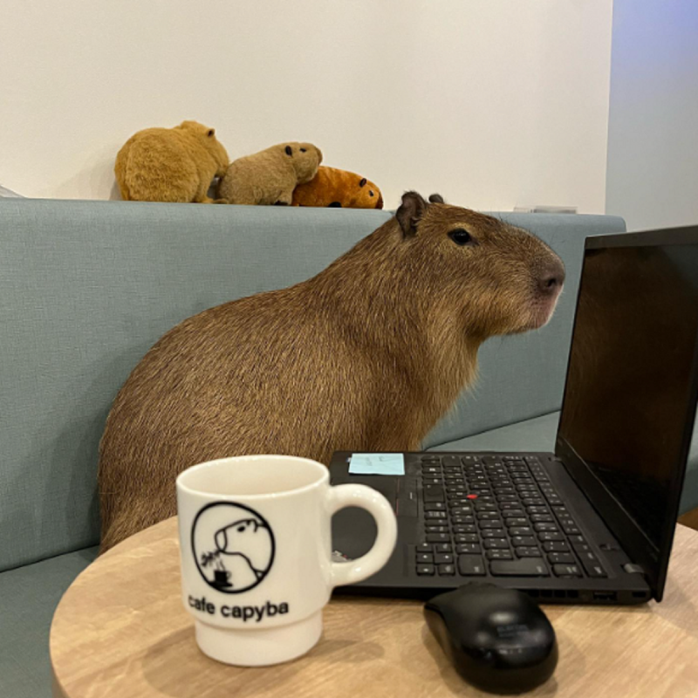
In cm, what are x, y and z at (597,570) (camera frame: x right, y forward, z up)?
(20, 52, -18)

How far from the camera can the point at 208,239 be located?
46.1 inches

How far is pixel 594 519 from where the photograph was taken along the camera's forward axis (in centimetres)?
62

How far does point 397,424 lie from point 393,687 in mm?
533

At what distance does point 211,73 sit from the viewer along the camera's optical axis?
4.84 feet

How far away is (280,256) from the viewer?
4.17 ft

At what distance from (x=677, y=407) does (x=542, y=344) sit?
53.6 inches

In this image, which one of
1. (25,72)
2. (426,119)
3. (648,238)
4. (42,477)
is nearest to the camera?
(648,238)

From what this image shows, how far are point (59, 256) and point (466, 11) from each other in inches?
62.7

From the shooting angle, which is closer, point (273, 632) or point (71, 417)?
point (273, 632)

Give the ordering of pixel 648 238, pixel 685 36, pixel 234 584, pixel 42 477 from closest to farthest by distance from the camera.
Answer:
pixel 234 584, pixel 648 238, pixel 42 477, pixel 685 36

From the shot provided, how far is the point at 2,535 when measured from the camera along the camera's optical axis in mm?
978

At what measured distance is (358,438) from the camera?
3.00 feet

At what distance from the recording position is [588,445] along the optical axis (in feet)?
2.28

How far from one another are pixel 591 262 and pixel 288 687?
0.56 metres

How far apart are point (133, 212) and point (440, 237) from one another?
20.4 inches

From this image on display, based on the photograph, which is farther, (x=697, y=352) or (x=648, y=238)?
(x=648, y=238)

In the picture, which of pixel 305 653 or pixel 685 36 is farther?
pixel 685 36

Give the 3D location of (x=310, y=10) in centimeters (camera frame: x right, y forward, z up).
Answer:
(-10, 163, 84)

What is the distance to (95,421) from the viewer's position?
106cm

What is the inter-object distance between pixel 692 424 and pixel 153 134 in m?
1.12

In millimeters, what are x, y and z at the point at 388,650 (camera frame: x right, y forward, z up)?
(27, 452, -207)

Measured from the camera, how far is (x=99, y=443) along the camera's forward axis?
99 cm
